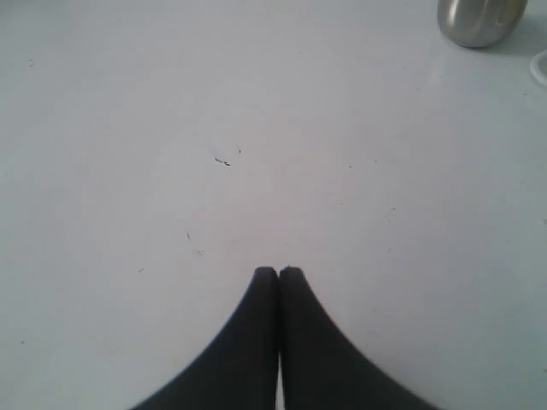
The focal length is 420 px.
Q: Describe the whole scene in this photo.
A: A pale, mostly empty surface with a few small dark marks and scuffs fills the view. A shiny metal container is partly visible at the top right, with part of a white curved object near the right edge. Two dark gripper fingers reach in from the bottom.
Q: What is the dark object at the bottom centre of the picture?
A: The robot's gripper fingers
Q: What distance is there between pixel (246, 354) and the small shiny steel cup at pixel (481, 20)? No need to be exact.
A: 0.38 m
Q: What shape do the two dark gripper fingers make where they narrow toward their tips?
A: Pointed, like a triangle
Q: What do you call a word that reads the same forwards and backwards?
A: A palindrome
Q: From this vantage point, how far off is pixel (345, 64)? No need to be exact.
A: 0.39 m
